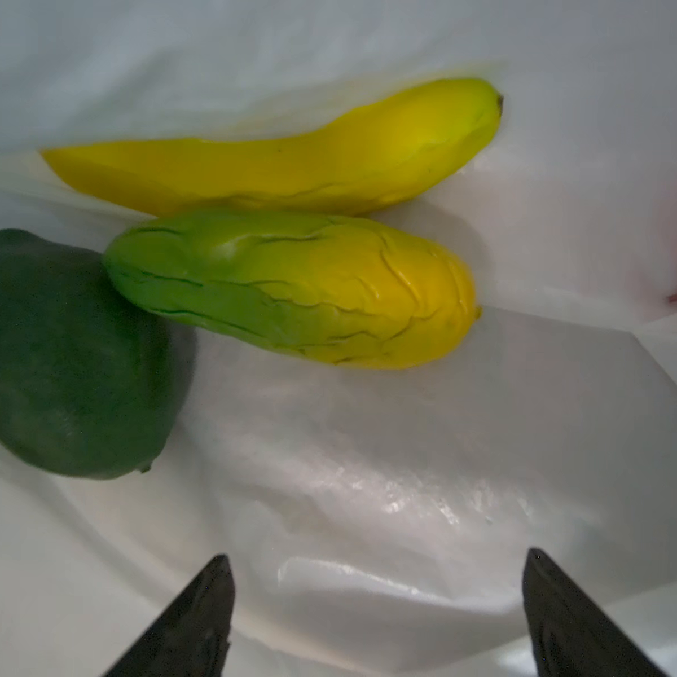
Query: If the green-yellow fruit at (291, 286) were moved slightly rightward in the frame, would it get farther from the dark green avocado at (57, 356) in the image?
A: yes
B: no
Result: A: yes
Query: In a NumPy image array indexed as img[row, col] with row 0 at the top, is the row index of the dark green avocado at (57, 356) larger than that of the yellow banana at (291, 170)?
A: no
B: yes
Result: B: yes
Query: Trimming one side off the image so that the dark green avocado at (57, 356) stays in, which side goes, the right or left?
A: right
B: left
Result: A: right
